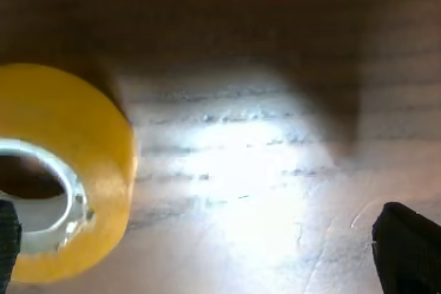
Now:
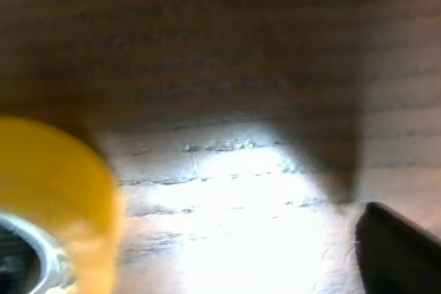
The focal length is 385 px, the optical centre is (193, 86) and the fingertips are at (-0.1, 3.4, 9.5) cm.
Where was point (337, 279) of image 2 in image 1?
[343, 245]
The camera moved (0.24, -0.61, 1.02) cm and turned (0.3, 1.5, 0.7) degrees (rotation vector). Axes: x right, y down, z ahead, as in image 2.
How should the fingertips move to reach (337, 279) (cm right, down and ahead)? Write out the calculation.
Match in image 1: (343, 245)
Lens distortion: small
Without the rotation = (343, 245) rotated by (-0.3, -1.5, -0.7) degrees = (334, 244)
Disparity in y = 244 − 279 = -35 px
Pixels from centre = 244 − 86 = 158 px
Depth = (focal length × move down − pixels from centre × move ahead) ÷ disparity = (385 × (-0.61) − 158 × 1.02) ÷ (-35) = (-234.85 − 161.16) ÷ (-35) = -396.01 ÷ (-35) = 11.3 cm
Right of the camera = (x − centre x) × depth ÷ focal length = (337 − 193) × 11.3 ÷ 385 = 4.2 cm
Down from the camera = (y − centre y) × depth ÷ focal length = (279 − 86) × 11.3 ÷ 385 = 5.7 cm
Offset = (right, down, depth) − fingertips = (4.2, 5.7, 11.3) − (-0.1, 3.4, 9.5) = (4.3, 2.3, 1.8) cm
Between the fingers? no
